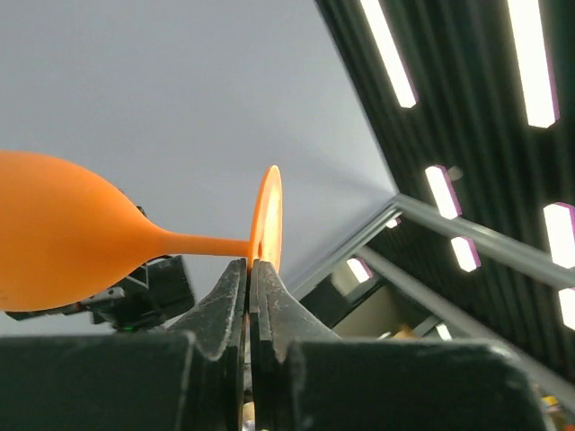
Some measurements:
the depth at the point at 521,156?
2.18 meters
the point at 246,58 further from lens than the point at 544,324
no
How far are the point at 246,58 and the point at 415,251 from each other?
3.81 meters
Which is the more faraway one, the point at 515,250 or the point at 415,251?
the point at 415,251
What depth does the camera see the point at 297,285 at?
0.92 meters
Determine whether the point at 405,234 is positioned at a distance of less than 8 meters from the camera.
yes
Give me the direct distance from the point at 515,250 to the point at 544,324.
2.95 meters
